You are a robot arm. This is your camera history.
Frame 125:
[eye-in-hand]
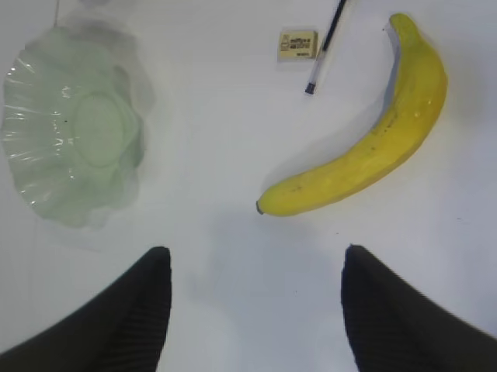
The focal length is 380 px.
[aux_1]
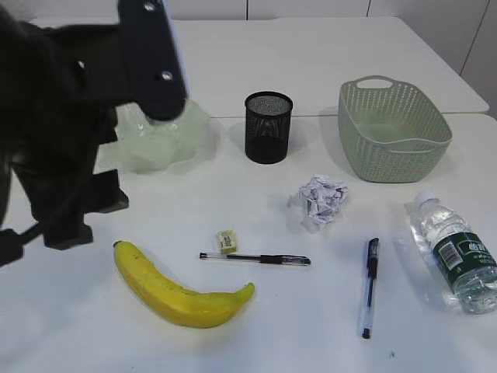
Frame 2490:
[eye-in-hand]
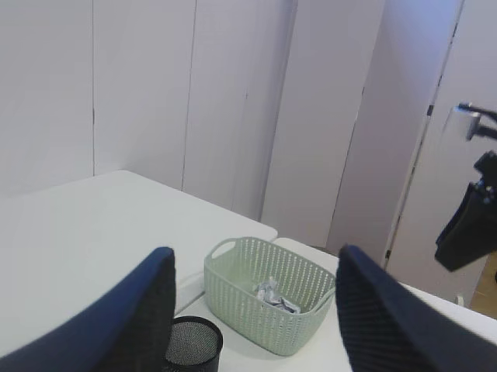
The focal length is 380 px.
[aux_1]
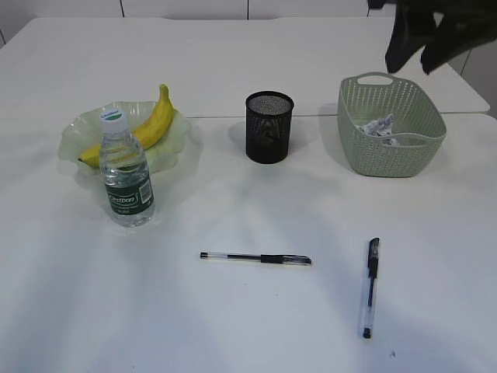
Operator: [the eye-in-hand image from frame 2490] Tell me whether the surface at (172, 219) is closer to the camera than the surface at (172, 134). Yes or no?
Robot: Yes
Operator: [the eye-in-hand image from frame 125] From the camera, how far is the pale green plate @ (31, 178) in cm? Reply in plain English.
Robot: About 47.2 cm from the camera.
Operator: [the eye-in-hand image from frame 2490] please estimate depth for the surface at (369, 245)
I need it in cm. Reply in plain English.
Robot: Maybe 201.7 cm.
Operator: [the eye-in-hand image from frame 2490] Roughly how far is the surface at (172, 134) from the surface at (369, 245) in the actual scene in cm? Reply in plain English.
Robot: My estimate is 119.3 cm.
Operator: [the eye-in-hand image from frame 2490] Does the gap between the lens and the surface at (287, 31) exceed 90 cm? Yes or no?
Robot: Yes
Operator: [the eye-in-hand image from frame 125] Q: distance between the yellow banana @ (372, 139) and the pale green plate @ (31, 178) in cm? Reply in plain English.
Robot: Looks like 40.6 cm.
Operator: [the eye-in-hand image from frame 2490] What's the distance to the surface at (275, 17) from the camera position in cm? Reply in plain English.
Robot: About 184.2 cm from the camera.
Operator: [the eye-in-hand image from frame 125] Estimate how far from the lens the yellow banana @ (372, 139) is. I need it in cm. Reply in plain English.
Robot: Roughly 28.2 cm from the viewpoint.
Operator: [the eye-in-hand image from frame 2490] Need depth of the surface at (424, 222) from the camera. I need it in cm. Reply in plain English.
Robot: Estimated at 182.8 cm.
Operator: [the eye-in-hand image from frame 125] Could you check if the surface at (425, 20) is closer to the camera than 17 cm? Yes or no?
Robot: No
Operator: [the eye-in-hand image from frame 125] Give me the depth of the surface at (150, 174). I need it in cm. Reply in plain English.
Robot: That's 44.2 cm.
